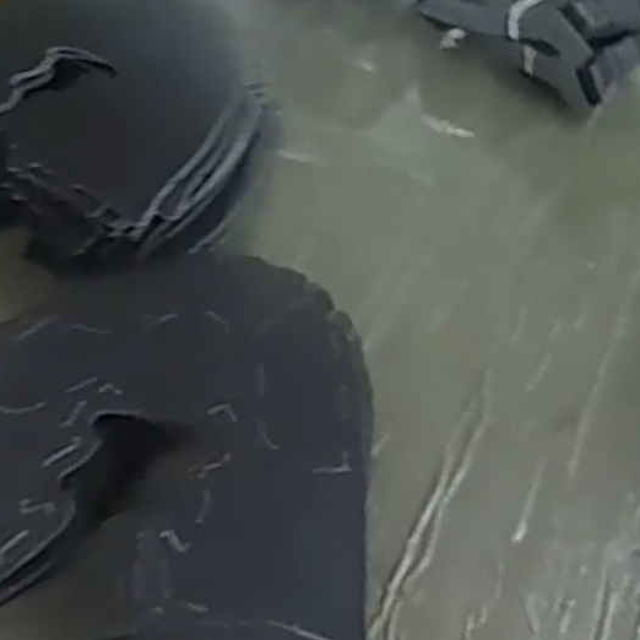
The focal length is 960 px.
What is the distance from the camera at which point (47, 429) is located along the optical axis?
0.502 meters

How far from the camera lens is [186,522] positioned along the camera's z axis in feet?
1.506

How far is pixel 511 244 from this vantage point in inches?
26.04

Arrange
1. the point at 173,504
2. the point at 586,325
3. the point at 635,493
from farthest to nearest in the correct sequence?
the point at 586,325 > the point at 635,493 > the point at 173,504

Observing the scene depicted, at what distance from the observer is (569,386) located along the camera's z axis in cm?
59.1

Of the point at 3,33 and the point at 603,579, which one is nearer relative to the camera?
the point at 603,579

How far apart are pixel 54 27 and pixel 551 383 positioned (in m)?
0.421

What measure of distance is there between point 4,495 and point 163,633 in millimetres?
109

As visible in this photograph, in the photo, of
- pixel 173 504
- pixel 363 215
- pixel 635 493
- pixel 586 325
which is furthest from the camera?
pixel 363 215

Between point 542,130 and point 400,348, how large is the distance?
0.252 m

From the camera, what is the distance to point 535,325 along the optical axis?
62.3 centimetres

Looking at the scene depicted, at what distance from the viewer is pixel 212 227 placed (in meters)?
0.658

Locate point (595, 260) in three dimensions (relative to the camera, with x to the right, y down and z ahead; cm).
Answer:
(19.3, -4.2, 66.1)

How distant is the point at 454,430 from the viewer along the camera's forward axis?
1.865 feet

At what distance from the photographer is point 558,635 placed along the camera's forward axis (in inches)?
19.45

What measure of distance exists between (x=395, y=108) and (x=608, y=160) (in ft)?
0.590

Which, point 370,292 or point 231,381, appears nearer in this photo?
point 231,381

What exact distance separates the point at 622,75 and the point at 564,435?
1.125ft

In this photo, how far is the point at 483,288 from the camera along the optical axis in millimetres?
638

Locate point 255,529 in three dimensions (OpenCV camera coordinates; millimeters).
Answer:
(-28, 93, 457)

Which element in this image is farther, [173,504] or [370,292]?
[370,292]

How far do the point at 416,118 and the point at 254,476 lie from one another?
0.399 metres

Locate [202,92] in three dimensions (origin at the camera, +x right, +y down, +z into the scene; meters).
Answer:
(-0.081, -0.157, 0.653)
